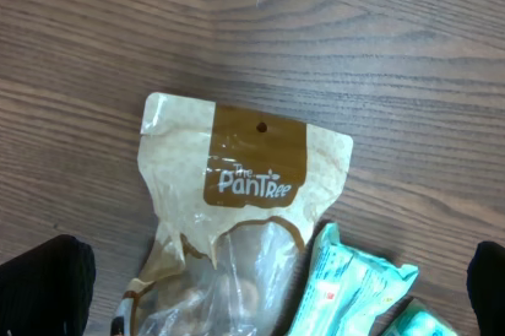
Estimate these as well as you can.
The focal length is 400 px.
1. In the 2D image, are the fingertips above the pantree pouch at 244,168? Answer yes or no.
no
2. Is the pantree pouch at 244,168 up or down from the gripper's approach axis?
down
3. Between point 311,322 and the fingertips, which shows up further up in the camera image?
the fingertips
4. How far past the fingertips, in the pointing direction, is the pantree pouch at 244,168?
143 millimeters
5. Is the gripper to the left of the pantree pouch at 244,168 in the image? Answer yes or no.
no
